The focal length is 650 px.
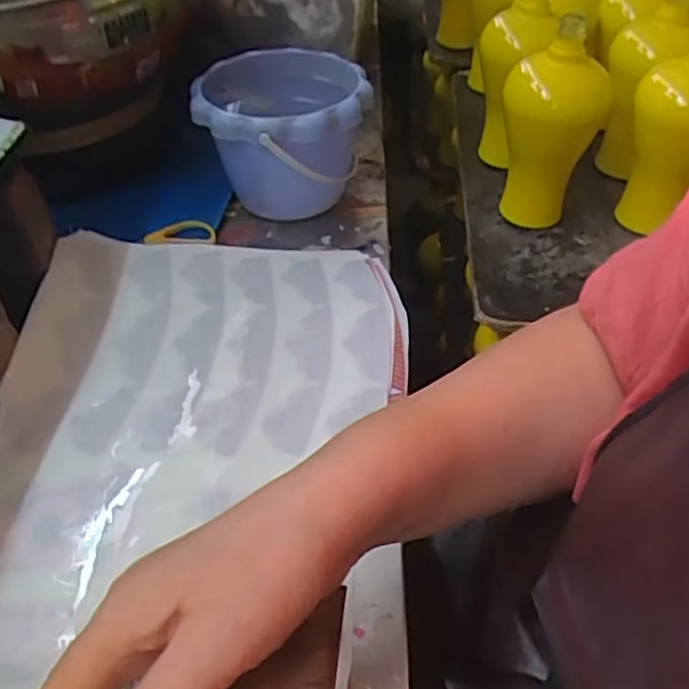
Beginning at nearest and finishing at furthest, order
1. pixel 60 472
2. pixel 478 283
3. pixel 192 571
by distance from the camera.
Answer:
pixel 192 571 → pixel 60 472 → pixel 478 283

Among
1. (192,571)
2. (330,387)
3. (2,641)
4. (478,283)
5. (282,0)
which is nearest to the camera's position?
(192,571)

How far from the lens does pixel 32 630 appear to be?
1.127ft

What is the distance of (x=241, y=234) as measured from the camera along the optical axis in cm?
60.1

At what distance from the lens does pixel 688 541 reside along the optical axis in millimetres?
192

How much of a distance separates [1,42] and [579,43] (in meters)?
0.492

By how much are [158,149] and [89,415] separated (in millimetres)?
320

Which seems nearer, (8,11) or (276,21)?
(8,11)

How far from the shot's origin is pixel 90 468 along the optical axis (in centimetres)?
41.7

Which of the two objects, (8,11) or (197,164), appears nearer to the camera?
(8,11)

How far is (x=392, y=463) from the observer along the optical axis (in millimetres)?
261

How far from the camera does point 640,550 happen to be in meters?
0.211

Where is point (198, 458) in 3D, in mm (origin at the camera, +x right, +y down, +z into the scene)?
(-94, 73, 420)

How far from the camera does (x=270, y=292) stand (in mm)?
536

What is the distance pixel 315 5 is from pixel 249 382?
0.490 meters

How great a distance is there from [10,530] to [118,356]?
0.143 meters

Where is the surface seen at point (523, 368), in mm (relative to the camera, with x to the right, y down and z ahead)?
(90, 12, 327)

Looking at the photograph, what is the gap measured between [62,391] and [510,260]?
458 millimetres

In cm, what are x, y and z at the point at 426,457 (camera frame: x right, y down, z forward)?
(3.4, 4.7, 27.2)

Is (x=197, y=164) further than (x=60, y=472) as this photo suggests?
Yes

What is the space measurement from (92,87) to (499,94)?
1.669 ft

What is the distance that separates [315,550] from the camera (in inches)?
9.13

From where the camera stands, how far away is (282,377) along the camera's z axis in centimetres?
47.3
